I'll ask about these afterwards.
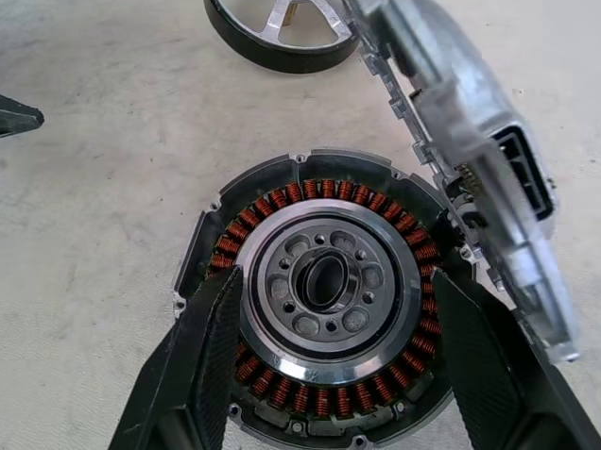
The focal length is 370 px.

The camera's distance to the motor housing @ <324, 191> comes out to 13 cm.
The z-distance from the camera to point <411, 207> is 13 cm.
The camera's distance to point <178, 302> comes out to 11 cm.
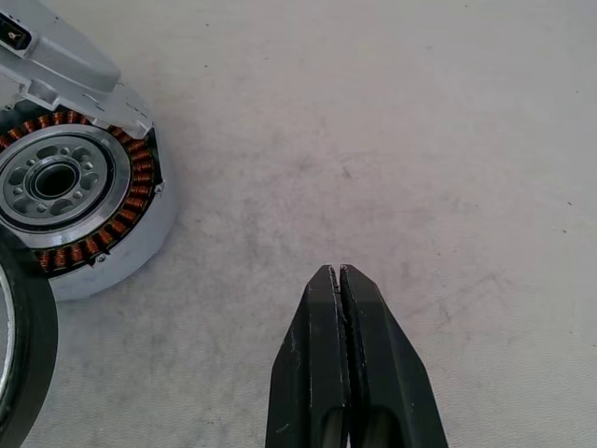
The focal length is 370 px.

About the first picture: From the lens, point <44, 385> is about 13 cm away.
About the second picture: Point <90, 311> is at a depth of 15 cm.
